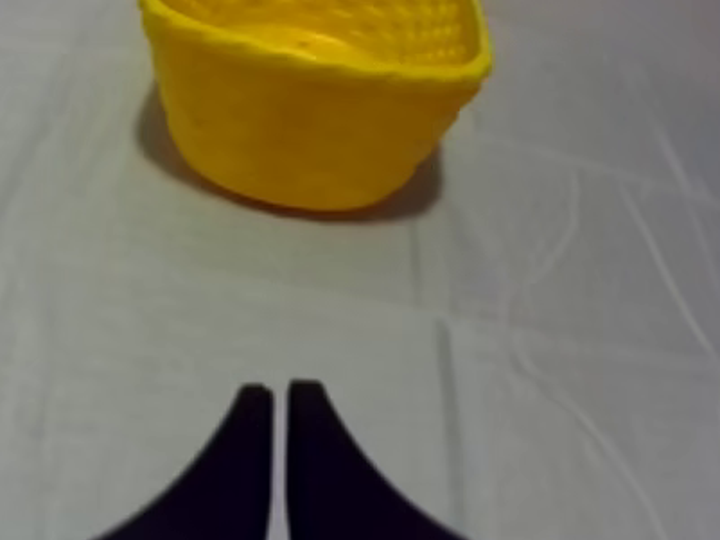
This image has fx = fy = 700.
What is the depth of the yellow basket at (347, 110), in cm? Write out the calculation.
Real span ≈ 15.9 cm
Opposite edges: (157, 74), (485, 74)
Apparent span = 485 - 157 = 328 px
Depth = focal length · real span / apparent span = 700 · 15.9 / 328 = 33.9 cm
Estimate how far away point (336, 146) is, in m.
0.334
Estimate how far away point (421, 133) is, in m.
0.338
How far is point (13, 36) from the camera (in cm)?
43.5
